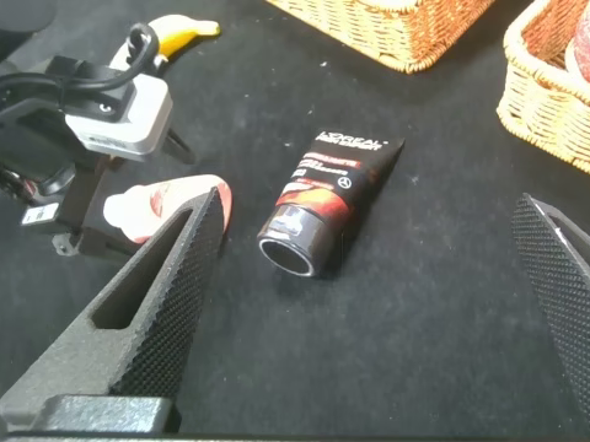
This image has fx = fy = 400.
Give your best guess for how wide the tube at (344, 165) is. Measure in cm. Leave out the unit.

5.1

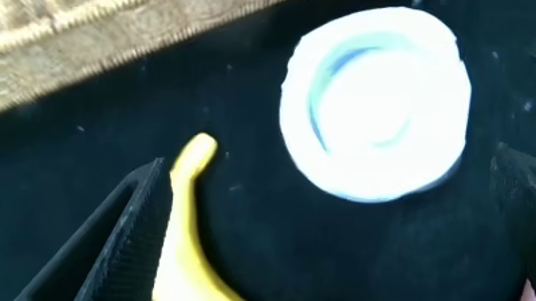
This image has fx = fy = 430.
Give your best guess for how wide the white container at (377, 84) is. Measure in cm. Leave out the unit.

9.7

